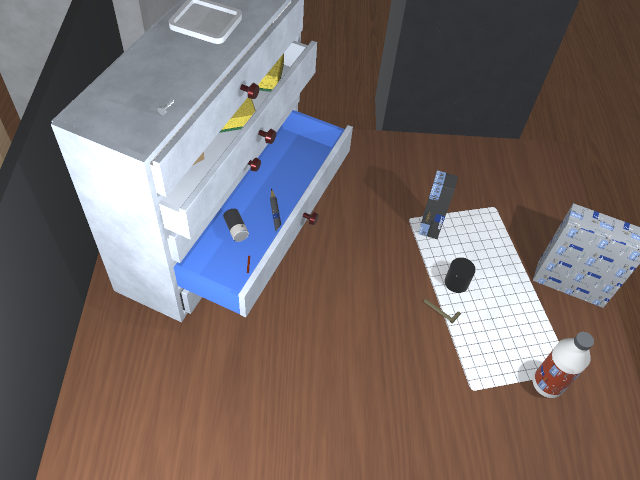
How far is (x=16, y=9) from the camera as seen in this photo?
5.507 feet

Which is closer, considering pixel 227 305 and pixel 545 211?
pixel 227 305

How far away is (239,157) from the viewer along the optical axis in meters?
1.121

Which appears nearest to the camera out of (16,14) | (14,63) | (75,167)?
(75,167)

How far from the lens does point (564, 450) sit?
1.187m

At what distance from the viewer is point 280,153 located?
1435 mm

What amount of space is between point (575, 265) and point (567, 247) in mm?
54

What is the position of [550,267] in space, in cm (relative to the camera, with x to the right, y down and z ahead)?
(48.1, 5.7, 134.9)

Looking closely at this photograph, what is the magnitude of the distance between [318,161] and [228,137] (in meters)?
0.281

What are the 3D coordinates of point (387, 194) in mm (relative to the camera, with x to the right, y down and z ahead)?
(159, -107, 1524)

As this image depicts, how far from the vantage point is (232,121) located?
119.3 cm

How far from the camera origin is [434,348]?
4.245 feet

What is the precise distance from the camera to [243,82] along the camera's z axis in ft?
3.598

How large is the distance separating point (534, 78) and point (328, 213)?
1.411 m

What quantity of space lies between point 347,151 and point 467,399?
1.916 ft

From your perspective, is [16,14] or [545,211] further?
[16,14]

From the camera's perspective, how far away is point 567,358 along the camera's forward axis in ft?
3.739
